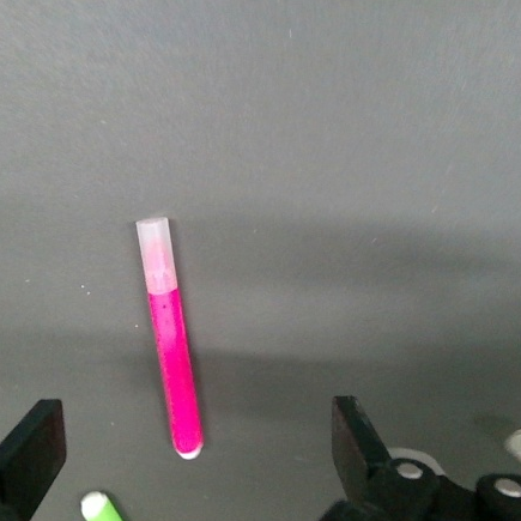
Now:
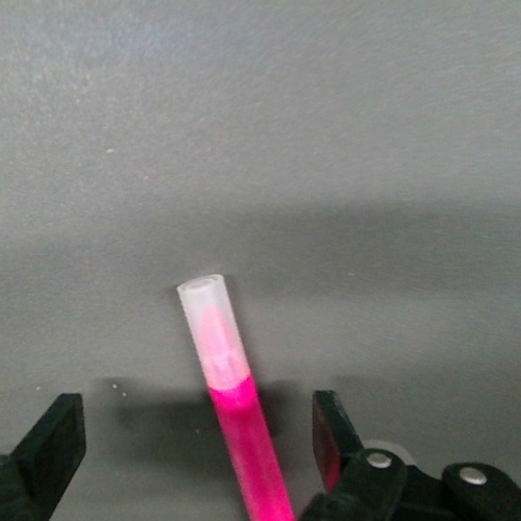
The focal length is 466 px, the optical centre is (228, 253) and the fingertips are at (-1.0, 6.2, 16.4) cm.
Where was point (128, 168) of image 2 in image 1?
[114, 135]
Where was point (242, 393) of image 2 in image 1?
[170, 300]
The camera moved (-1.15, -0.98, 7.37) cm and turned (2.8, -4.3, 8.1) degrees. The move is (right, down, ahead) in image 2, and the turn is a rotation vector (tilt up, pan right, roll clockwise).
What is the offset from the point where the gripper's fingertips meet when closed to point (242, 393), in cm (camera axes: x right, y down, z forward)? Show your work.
Match in image 1: (170, 300)
Lens distortion: small
With the camera's turn undone = (170, 300) rotated by (-2.8, 4.3, -8.1) degrees = (214, 328)
Disparity in y = 328 − 393 = -65 px
Pixels from centre = 328 − 253 = 75 px
Depth = (focal length × move down − pixels from centre × move ahead) / disparity = (466 × (-0.98) − 75 × 7.37) / (-65) = (-456.68 − 552.75) / (-65) = -1009.43 / (-65) = 15.5 cm
Right of the camera = (x − centre x) × depth / focal length = (242 − 228) × 15.5 / 466 = 0.5 cm
Down from the camera = (y − centre y) × depth / focal length = (393 − 253) × 15.5 / 466 = 4.7 cm
Offset = (right, down, depth) − fingertips = (0.5, 4.7, 15.5) − (-1.0, 6.2, 16.4) = (1.5, -1.5, -0.9) cm
Between the fingers? maybe
